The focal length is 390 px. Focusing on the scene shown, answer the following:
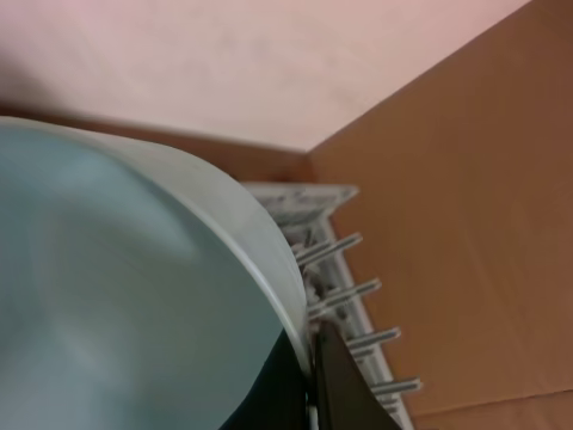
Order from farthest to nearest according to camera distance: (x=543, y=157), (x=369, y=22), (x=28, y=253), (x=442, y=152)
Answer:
1. (x=442, y=152)
2. (x=543, y=157)
3. (x=369, y=22)
4. (x=28, y=253)

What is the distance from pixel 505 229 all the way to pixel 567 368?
6.49 inches

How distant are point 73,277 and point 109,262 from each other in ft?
0.049

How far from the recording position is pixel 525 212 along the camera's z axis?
1.421 feet

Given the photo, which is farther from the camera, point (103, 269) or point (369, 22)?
point (369, 22)

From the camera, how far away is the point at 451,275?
477 mm

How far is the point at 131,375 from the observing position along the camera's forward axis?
0.501 feet

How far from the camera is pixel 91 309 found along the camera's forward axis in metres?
0.148

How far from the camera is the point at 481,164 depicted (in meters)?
0.459

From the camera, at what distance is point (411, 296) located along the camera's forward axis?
505 millimetres

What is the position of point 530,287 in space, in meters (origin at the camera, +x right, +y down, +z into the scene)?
(0.281, 0.083, 0.432)

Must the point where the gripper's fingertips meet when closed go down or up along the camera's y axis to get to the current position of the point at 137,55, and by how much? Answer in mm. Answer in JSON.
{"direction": "up", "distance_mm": 155}

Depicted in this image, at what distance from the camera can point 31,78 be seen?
28.0cm

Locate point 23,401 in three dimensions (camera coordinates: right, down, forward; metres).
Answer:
(-0.090, 0.064, 0.136)

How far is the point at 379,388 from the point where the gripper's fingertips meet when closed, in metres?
0.343

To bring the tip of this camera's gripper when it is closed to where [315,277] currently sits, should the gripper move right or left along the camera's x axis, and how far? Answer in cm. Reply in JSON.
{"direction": "right", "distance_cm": 3.0}

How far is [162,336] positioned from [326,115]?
0.416 meters

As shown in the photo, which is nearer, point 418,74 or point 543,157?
point 543,157

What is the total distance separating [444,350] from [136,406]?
43.1 cm

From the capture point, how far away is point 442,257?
1.585 feet

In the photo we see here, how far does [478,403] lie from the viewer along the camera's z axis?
18.20 inches

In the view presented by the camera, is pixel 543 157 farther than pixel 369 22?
Yes

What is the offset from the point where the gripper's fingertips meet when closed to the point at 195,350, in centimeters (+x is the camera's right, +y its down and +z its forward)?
(-3.8, 1.7, 5.3)

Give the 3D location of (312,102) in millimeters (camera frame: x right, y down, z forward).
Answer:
(31, -136, 465)

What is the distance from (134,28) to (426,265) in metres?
0.412

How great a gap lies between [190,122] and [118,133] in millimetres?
72

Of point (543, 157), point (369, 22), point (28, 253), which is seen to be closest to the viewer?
point (28, 253)
